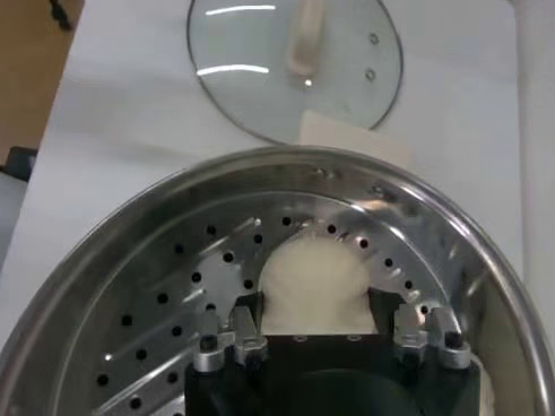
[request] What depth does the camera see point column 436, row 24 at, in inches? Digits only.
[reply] 21
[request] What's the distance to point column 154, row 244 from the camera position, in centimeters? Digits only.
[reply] 24
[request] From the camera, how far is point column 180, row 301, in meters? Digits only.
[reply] 0.25
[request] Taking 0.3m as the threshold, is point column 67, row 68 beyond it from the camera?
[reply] yes
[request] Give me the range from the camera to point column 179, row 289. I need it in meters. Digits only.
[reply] 0.25
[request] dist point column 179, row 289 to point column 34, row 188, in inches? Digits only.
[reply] 10
